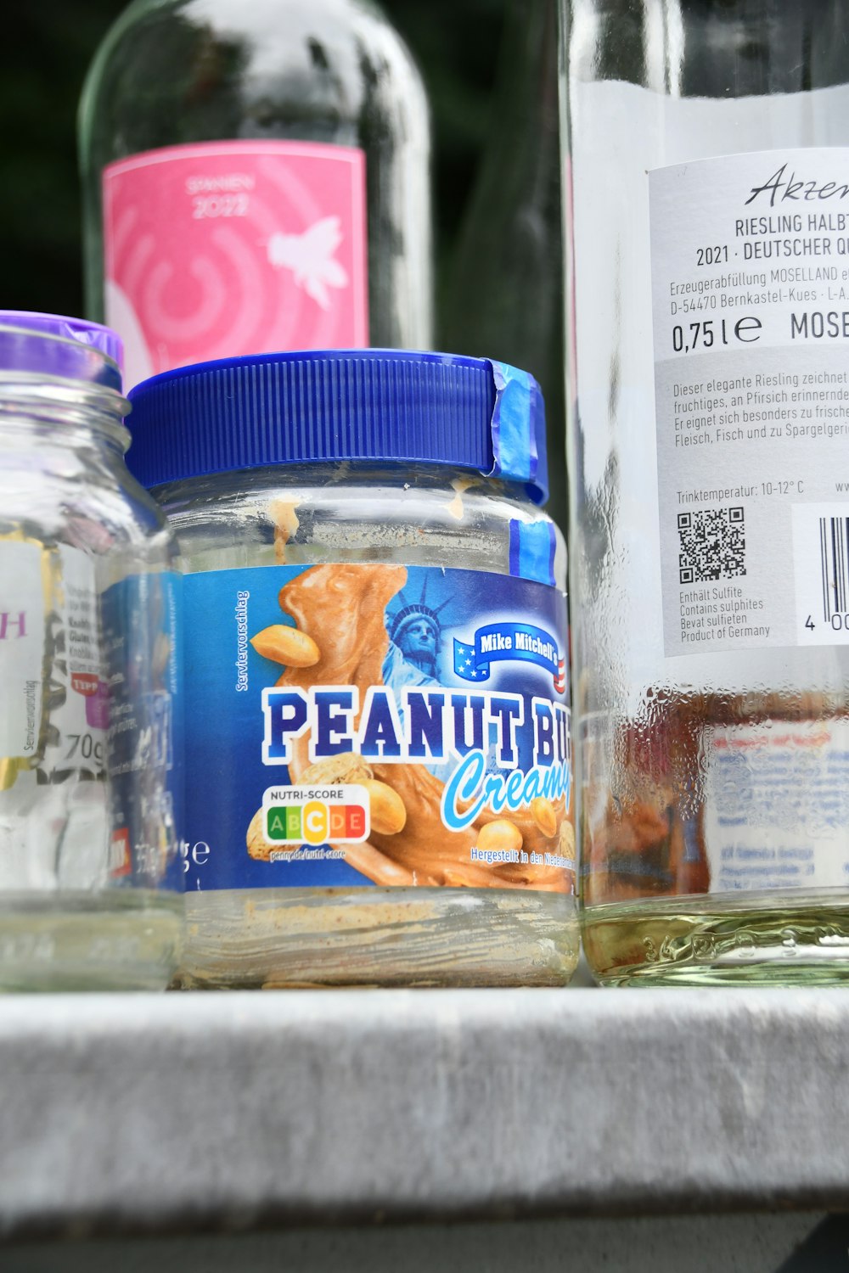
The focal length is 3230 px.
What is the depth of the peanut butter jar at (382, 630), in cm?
53.0
